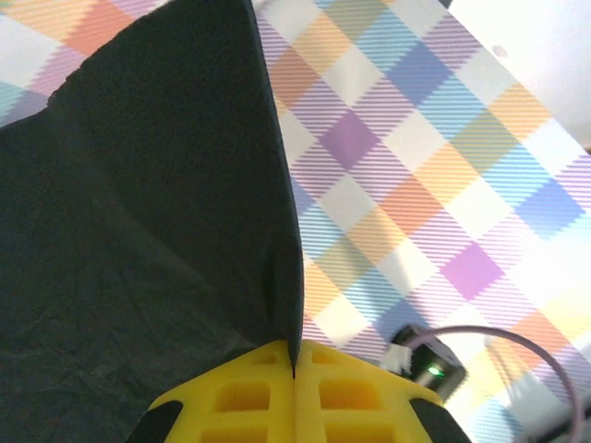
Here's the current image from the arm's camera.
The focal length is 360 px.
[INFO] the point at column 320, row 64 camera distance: 703 mm.
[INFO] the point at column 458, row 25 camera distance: 650 mm.
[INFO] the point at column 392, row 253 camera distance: 723 mm.
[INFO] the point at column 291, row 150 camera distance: 732 mm.
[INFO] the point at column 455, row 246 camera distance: 699 mm.
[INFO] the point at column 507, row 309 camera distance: 695 mm.
